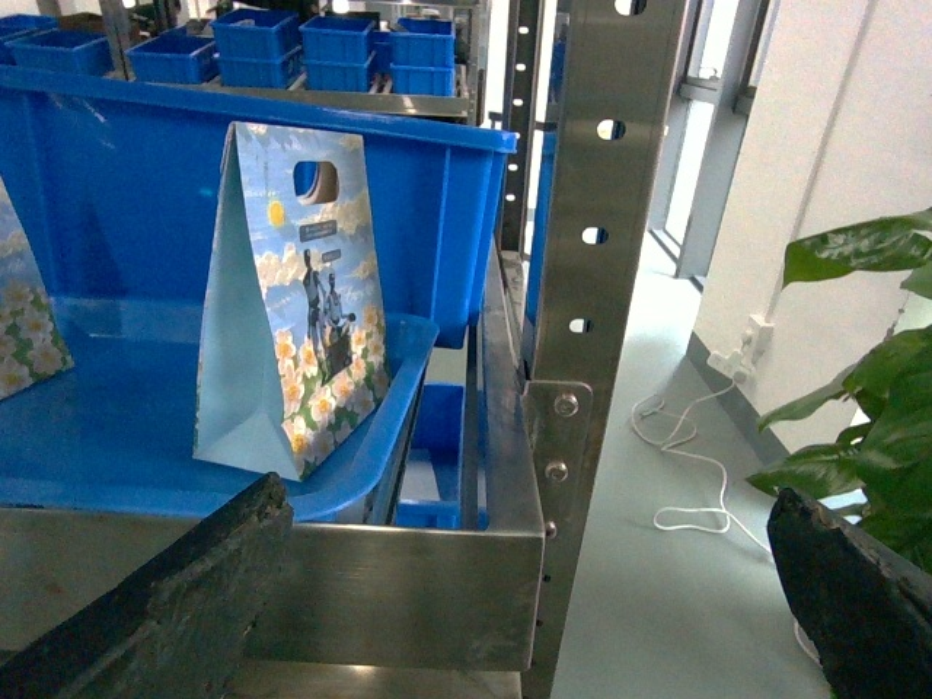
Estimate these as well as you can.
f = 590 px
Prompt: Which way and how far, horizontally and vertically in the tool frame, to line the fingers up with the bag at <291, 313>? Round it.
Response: left: 10cm, then down: 4cm

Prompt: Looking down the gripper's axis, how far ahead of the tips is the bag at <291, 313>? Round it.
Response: approximately 16cm

